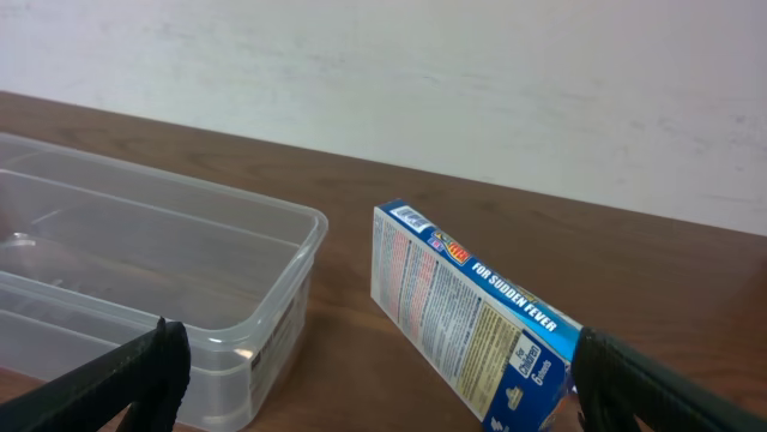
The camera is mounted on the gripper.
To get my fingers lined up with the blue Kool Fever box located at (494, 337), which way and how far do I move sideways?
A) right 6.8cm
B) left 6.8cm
A)
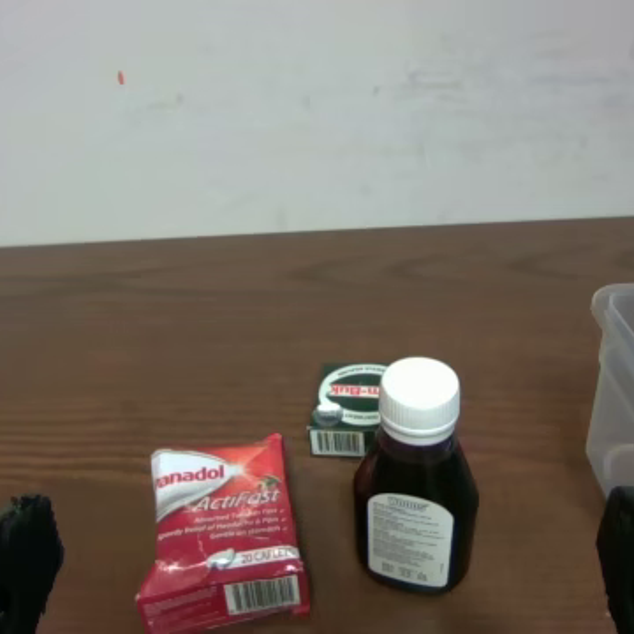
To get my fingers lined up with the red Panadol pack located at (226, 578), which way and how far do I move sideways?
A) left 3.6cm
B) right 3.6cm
A)
